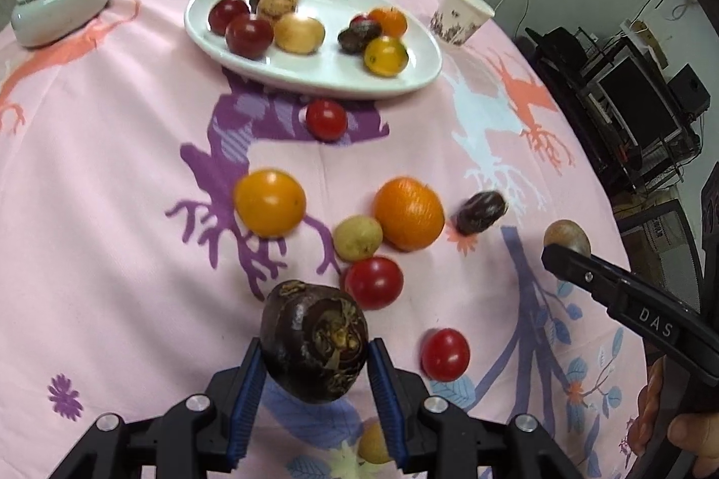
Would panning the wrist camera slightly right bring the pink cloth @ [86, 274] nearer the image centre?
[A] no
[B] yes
A
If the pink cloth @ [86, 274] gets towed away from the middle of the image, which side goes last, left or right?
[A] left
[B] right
B
